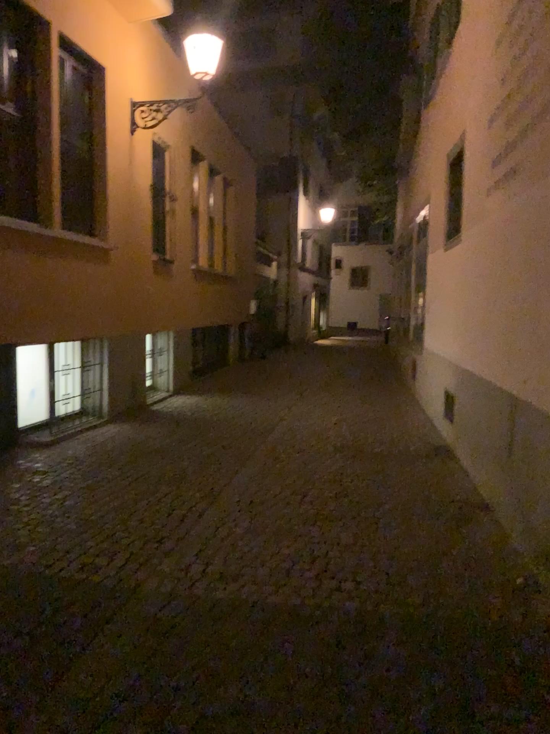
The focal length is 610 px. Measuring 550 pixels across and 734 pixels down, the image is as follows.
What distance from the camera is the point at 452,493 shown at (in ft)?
15.8

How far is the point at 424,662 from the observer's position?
2586 millimetres

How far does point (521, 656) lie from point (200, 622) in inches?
57.3

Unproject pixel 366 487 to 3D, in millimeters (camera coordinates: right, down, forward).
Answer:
(759, 1049, 4984)

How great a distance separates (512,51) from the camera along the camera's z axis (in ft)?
13.1

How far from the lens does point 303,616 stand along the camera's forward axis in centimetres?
300

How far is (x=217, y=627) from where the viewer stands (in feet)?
9.50

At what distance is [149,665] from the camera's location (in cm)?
260

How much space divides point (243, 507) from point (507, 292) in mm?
2388

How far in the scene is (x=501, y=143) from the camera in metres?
4.18

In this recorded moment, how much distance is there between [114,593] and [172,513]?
1.16m

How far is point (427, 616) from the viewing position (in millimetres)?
2975

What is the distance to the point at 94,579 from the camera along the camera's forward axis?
11.0 ft

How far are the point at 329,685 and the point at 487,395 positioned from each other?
2.61m

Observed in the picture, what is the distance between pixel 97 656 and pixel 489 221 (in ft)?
12.2

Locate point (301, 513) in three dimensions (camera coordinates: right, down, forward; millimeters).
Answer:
(195, 1112, 4398)

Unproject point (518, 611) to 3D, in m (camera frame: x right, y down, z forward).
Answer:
(1.19, 1.22, 2.95)
